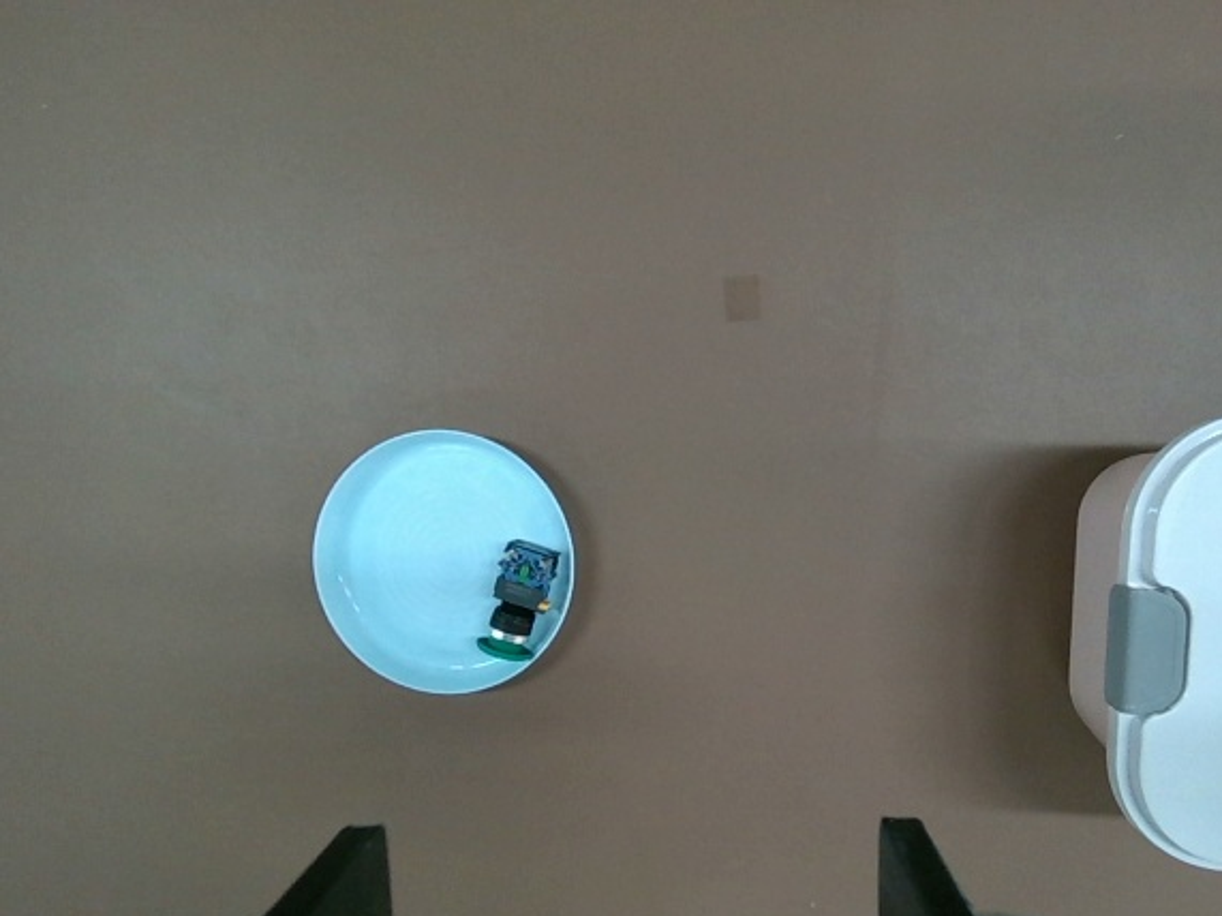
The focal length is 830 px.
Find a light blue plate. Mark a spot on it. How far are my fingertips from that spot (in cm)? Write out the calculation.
Where the fingertips would meet: at (639, 836), depth: about 16.4 cm
Light blue plate: at (420, 514), depth: about 58.6 cm
Forward = object depth - fingertip depth = 58.6 - 16.4 = 42.2 cm
Right of the fingertips: about -18.1 cm
Down from the fingertips: about -6.8 cm
Total distance = sqrt(forward^2 + right^2 + down^2) = sqrt(42.2^2 + (-18.1)^2 + (-6.8)^2) = 46.4 cm
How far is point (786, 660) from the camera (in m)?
0.581
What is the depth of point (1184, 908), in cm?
57.8
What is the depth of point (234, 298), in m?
0.583
